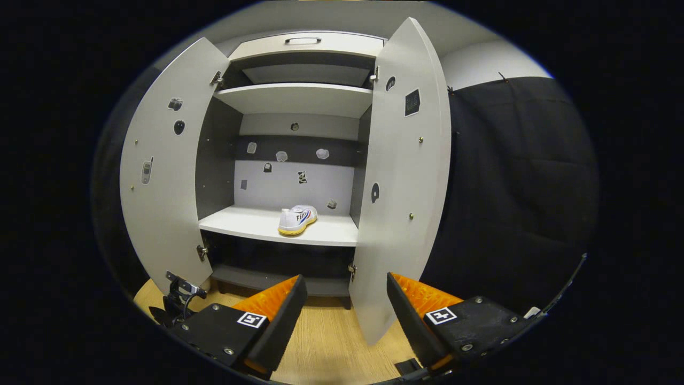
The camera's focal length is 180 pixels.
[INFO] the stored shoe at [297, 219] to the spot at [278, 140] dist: 389 mm.
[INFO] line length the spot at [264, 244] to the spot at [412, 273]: 668 mm.
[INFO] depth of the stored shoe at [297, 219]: 420 mm.
